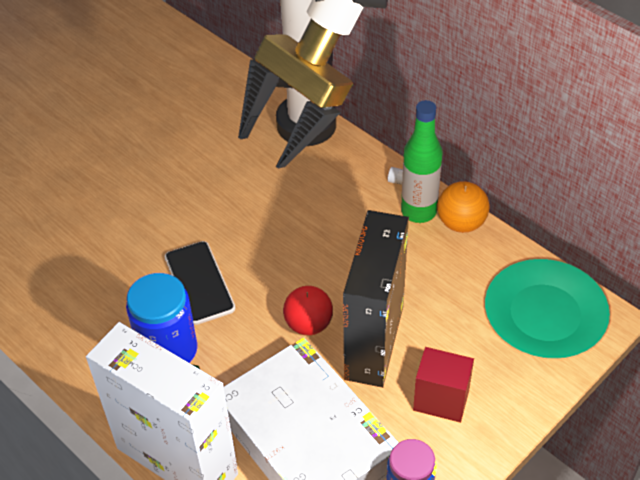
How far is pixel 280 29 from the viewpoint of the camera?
227.7cm

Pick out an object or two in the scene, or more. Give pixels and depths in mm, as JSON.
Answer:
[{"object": "phone", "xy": [201, 281], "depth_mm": 1691}, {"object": "block", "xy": [443, 384], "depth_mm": 1469}]

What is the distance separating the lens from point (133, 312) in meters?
1.50

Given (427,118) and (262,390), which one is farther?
(427,118)

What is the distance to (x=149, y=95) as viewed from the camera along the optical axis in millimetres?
1980

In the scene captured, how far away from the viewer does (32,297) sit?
1690 millimetres

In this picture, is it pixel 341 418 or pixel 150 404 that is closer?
pixel 150 404

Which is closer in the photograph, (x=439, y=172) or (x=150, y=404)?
(x=150, y=404)

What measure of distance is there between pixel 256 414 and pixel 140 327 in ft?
0.67

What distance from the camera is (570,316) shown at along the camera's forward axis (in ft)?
5.37

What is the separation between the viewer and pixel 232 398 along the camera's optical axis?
4.899 ft

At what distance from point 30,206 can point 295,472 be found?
0.70 metres

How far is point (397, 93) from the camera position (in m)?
2.11

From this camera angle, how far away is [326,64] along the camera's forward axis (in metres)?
1.41

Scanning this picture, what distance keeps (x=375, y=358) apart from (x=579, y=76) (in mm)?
586

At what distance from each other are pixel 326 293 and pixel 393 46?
621mm

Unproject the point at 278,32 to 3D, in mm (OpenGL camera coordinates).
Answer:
(-88, 440, -2289)

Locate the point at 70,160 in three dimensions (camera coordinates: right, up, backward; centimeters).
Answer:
(-43.4, 13.8, -187.8)
